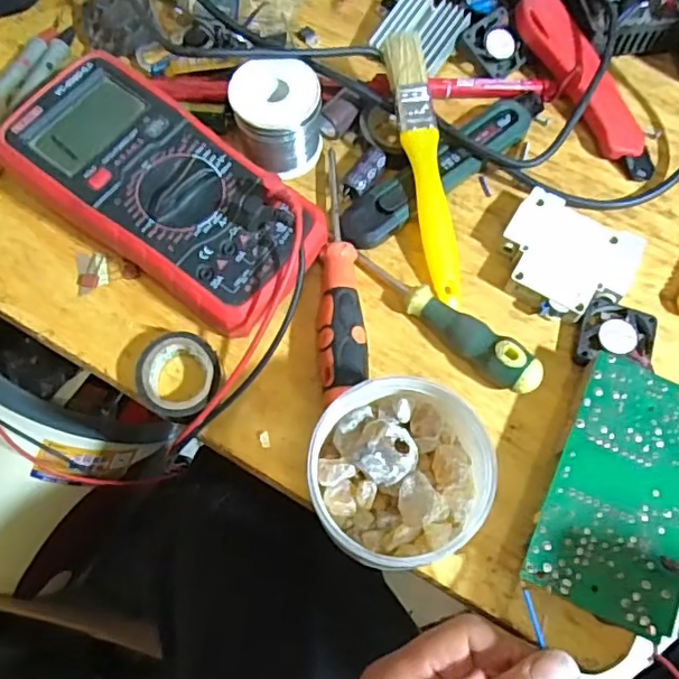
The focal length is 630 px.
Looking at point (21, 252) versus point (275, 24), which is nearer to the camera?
point (21, 252)

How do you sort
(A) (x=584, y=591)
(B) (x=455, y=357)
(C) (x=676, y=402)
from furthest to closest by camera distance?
1. (B) (x=455, y=357)
2. (C) (x=676, y=402)
3. (A) (x=584, y=591)

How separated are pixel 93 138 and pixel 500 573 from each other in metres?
0.32

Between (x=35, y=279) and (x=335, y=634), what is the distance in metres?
0.31

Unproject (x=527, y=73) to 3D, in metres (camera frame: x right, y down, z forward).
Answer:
(0.129, -0.183, 0.433)

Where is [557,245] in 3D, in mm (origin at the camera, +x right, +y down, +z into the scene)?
(127, -54, 366)

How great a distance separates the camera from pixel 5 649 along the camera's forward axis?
605 millimetres

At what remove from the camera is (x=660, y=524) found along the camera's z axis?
29.8cm

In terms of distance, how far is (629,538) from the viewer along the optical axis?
295 mm

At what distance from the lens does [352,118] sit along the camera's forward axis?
0.40 m

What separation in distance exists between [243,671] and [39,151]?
0.34 m

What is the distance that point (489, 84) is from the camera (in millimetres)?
416

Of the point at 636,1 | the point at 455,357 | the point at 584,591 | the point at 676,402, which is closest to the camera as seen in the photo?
the point at 584,591

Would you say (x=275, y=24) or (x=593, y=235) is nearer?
(x=593, y=235)

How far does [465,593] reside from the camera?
31.3cm

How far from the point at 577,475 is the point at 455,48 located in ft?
0.97

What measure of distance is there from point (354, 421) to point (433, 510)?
2.28 inches

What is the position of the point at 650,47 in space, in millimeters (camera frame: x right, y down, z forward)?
(216, -203, 437)

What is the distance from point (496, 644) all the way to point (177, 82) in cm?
38.9

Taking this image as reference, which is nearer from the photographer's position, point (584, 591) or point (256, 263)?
point (584, 591)

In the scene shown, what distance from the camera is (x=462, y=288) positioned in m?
0.37

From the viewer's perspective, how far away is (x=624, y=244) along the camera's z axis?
0.37 m

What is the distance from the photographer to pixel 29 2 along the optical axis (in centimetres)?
43.9
